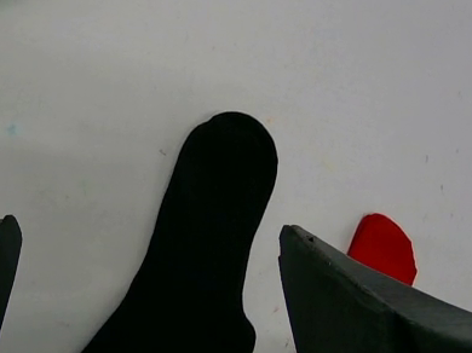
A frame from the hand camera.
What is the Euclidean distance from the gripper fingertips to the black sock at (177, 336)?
It's 0.183 m.

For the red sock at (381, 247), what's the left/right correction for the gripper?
Approximately 0.197 m right.

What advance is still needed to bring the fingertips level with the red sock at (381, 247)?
It's 0.142 m.

